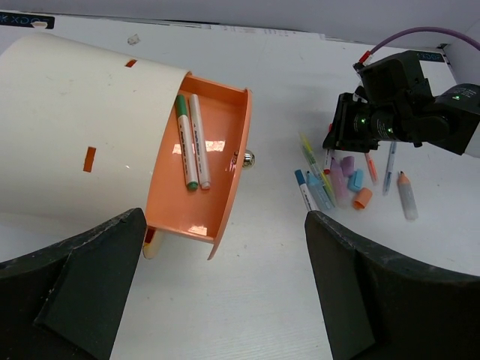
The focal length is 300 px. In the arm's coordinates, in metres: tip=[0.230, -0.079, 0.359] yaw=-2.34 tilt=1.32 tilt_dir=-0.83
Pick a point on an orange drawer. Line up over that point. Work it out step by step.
Orange drawer: pixel (199, 187)
Spot straight below the gripper: (178, 282)
Offset right in the picture ≈ 0.005 m
Offset up in the picture ≈ 0.084 m
Picture right, in the arm's axes = (cos(yaw), sin(yaw)) = (cos(-2.34), sin(-2.34)) = (-0.696, -0.718)
Picture up, in the arm's axes = (-sin(yaw), cos(yaw)) = (0.718, -0.696)
Move = offset right × picture right + offset up × picture up = 0.005 × (-0.696, -0.718) + 0.084 × (0.718, -0.696) = (0.057, -0.062) m
Target = tip + move = (0.230, -0.079) + (0.057, -0.062) = (0.287, -0.141) m
Length of the move = √(0.057² + (-0.062)²) = 0.084 m
Already lined up (within 0.02 m)? 0.084 ≥ 0.02, so no
